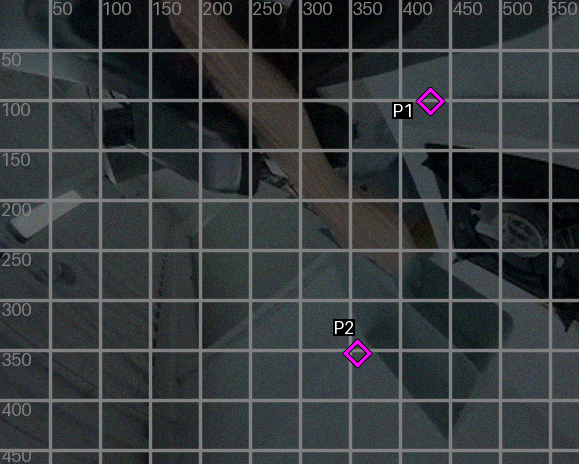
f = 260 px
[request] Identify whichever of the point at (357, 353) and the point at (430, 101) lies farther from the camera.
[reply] point at (357, 353)
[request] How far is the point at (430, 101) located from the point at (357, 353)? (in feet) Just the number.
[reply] 4.4
